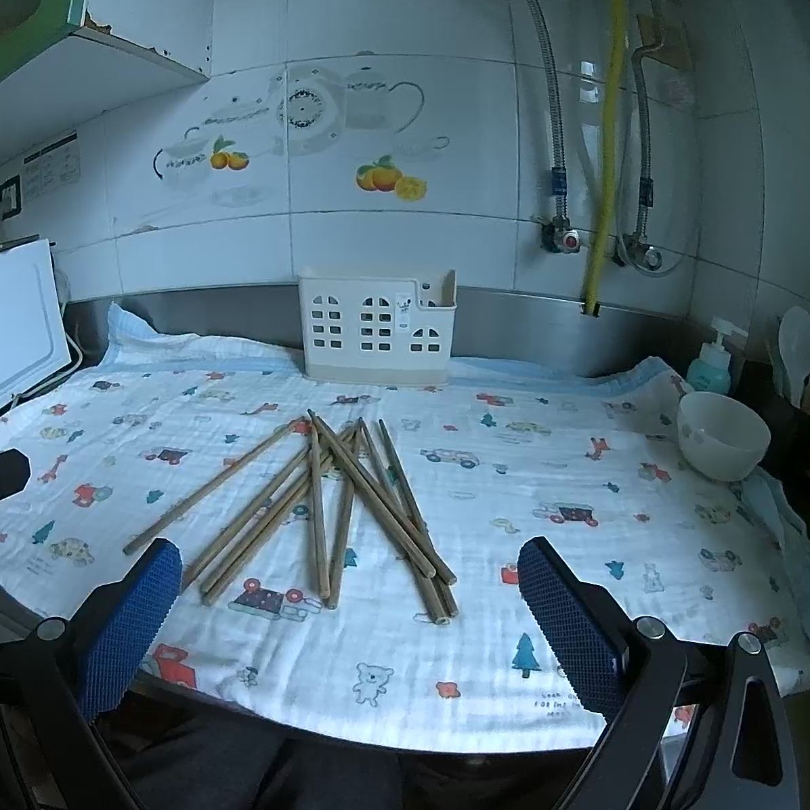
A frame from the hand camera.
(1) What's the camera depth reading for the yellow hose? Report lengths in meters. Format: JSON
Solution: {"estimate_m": 0.415}
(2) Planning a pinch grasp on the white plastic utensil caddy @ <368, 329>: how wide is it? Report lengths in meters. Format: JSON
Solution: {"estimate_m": 0.187}
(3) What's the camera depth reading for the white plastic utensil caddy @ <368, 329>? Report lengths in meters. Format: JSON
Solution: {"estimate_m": 0.499}
